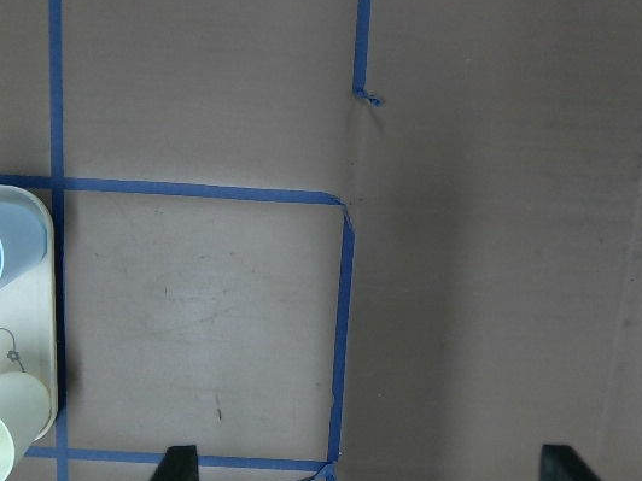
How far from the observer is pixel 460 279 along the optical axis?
469mm

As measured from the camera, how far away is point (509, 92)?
448mm

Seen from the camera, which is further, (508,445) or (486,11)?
(508,445)

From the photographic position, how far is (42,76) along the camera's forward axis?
450 mm

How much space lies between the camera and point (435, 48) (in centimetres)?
44.4

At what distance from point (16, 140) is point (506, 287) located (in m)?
0.420

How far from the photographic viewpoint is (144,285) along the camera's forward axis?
472 millimetres

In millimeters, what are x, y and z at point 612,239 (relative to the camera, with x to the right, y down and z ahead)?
(244, -1, 464)

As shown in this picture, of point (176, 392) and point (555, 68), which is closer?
point (555, 68)

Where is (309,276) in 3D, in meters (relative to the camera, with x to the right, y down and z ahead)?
(-0.010, 0.031, 0.470)

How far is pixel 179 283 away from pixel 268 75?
18.6cm

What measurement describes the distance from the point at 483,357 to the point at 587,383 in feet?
0.313

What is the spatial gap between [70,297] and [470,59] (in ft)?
1.253

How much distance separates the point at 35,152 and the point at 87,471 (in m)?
0.281

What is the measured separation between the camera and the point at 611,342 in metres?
0.476

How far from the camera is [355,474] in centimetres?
49.4

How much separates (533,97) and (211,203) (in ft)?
0.899

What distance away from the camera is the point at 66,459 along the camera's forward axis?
1.622 ft

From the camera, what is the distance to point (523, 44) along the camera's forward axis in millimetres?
443

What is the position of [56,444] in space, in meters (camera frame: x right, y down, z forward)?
(-0.233, 0.180, 0.492)

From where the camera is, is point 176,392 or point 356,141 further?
point 176,392
